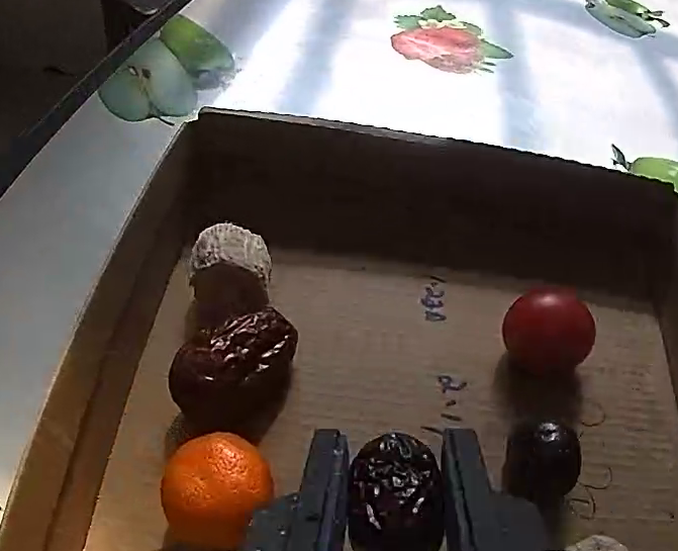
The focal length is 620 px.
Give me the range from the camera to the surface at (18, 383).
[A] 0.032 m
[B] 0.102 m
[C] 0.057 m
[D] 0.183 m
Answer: [D]
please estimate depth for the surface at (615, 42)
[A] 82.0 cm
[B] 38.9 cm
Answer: [B]
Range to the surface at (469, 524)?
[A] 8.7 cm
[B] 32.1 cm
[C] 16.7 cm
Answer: [A]
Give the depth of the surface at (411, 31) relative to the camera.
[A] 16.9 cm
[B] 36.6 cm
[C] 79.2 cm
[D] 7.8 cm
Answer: [B]
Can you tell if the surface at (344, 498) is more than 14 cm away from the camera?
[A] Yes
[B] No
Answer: [B]
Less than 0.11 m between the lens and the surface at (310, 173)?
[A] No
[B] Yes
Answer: [A]
